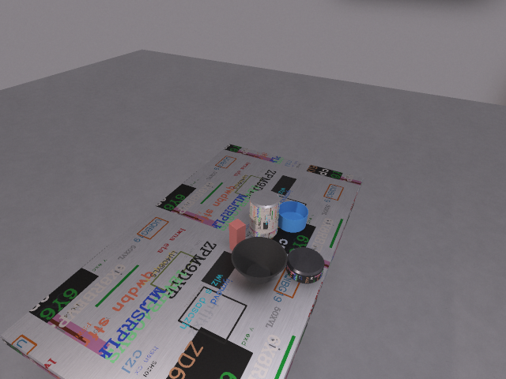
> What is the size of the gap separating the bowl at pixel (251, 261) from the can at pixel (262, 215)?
5.0 cm
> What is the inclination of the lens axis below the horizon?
36°
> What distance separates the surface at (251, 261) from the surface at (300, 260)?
11.3 cm
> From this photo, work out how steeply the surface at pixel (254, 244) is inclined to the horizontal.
61°
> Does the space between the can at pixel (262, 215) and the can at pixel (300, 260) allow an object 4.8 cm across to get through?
yes
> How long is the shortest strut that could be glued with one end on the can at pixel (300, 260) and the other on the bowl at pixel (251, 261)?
1.7 cm
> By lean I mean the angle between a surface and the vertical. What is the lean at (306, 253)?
90°
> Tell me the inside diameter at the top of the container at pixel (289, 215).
7.9 cm
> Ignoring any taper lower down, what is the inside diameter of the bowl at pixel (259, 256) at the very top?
11.4 cm
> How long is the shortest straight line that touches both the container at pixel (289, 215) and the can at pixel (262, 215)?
0.7 cm
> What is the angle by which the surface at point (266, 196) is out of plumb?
90°
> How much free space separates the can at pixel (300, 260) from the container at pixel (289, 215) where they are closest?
8.2 cm
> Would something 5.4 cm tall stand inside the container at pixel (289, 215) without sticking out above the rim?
no
